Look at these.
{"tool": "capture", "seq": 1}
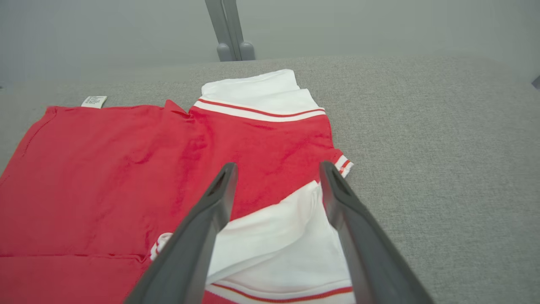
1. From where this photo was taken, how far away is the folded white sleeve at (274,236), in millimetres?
151mm
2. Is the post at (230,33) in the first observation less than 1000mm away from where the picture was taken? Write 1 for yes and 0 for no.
1
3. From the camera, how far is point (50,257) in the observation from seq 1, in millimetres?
188mm
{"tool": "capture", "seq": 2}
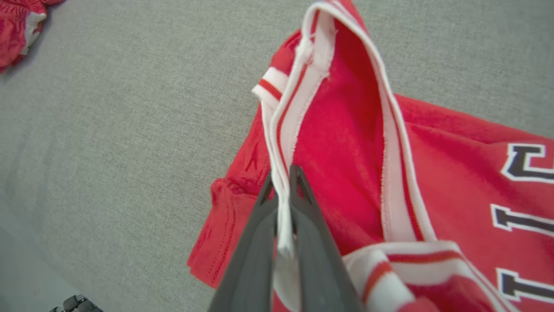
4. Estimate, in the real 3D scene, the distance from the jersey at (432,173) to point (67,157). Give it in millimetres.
310mm
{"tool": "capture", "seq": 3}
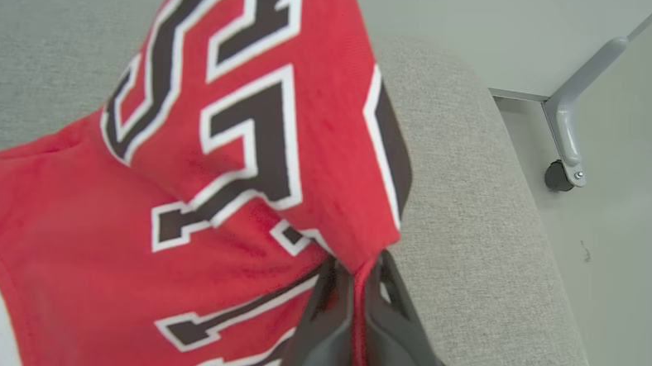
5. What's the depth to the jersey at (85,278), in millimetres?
173mm
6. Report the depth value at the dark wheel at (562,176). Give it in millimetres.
728mm
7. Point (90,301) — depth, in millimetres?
170mm
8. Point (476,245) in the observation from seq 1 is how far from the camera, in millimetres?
170mm
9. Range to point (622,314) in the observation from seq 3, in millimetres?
618mm
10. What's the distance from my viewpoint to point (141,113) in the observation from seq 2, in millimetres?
190mm
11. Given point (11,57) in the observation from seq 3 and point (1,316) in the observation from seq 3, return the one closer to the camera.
point (1,316) in the observation from seq 3
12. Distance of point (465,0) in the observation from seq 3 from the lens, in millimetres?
660mm
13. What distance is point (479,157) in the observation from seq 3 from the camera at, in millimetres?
304mm
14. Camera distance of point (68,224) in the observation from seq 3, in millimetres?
181mm
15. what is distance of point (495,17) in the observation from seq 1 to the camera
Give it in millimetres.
491mm
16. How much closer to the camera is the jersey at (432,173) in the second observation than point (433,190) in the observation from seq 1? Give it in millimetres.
67mm
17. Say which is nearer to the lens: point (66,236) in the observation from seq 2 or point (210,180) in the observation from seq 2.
point (210,180) in the observation from seq 2
